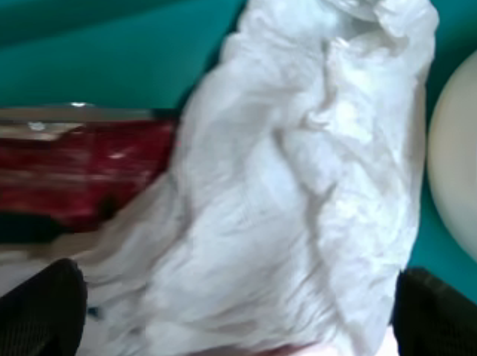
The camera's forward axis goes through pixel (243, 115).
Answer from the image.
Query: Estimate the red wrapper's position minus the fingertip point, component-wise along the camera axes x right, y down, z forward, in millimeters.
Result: (-47, -16, 43)
